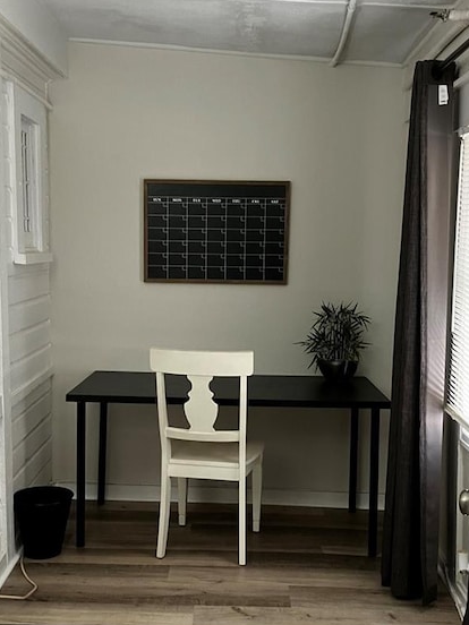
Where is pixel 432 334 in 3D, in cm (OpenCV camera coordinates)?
(79, 9, 315)

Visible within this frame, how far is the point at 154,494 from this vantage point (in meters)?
4.40

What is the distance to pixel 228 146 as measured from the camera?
4.25 metres

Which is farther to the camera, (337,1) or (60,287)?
(60,287)

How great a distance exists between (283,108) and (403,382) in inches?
70.1

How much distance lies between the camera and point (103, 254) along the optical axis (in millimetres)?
4288

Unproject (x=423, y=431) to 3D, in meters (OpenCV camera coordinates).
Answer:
(0.76, 0.48, 3.15)

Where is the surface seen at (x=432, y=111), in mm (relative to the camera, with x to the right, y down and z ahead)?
(792, -804, 3200)

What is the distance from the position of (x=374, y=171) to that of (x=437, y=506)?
1.89 m

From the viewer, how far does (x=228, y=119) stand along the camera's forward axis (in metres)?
4.24

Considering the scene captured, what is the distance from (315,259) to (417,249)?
46.6 inches

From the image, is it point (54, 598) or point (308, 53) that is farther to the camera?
point (308, 53)

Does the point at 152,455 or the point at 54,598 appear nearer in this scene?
the point at 54,598

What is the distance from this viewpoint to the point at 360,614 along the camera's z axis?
309 cm

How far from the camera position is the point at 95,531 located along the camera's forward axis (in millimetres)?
3906

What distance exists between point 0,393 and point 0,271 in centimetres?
50

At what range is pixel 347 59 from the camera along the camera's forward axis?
13.7 feet

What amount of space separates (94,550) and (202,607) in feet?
2.49

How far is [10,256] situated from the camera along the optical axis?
3406 mm

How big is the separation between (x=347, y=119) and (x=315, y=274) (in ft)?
2.75

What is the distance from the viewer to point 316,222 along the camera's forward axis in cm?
429
